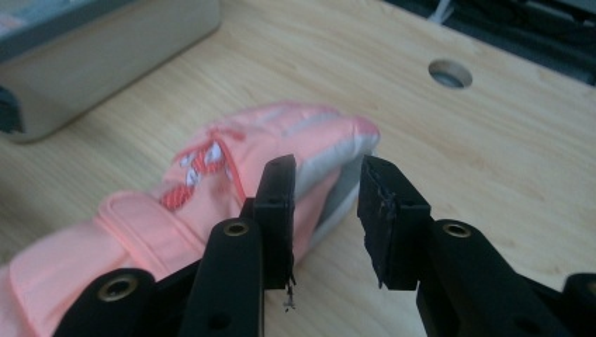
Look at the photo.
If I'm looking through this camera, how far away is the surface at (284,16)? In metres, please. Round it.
Roughly 0.38 m.
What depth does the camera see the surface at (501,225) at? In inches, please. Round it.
The surface at (501,225) sits about 10 in away.
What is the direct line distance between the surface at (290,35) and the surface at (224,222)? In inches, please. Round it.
approx 13 in
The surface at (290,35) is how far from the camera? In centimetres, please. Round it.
Maybe 36 cm.
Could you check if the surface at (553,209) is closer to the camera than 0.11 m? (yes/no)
No.
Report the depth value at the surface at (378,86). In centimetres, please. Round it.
It's about 32 cm away.
